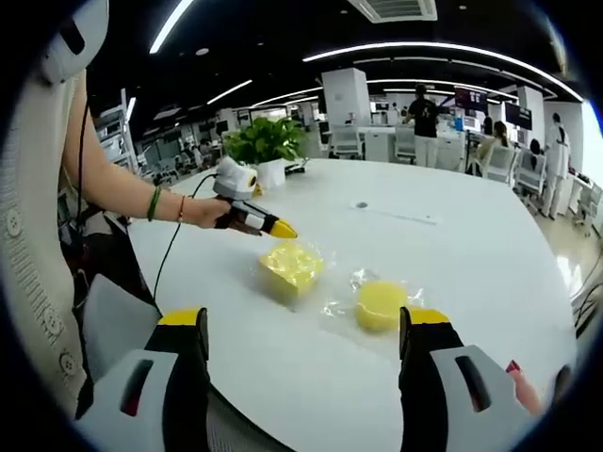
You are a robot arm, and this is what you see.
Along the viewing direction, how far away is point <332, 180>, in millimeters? About 863 millimeters from the camera.
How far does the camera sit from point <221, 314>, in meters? About 0.315 meters from the camera.
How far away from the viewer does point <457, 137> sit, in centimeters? I'd estimate 212.7 centimeters.
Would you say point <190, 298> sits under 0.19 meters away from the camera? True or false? False.
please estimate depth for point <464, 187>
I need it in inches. Close to 24.7 inches.
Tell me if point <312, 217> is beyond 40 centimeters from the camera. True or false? True.
